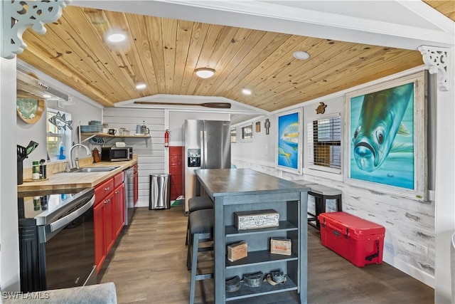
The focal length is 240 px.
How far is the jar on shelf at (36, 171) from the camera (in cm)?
215.2
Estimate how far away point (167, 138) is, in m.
5.098
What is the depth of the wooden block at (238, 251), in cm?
192.6
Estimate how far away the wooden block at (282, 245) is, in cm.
202.1
